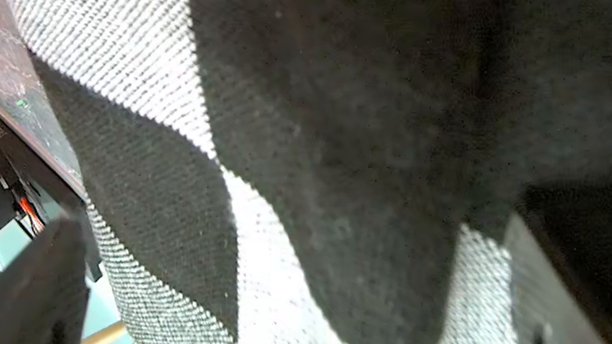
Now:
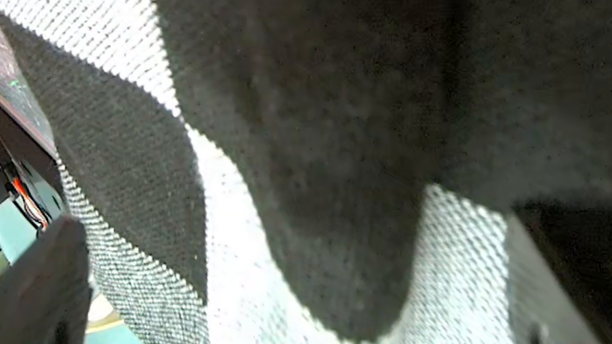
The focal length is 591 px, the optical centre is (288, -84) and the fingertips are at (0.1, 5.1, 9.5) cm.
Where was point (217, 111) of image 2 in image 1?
[255, 155]
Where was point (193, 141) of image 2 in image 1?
[228, 182]
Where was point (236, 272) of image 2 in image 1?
[269, 309]
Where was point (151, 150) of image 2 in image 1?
[183, 190]
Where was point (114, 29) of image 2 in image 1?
[152, 76]
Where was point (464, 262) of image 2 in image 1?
[493, 297]
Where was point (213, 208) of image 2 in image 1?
[246, 246]
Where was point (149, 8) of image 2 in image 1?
[189, 58]
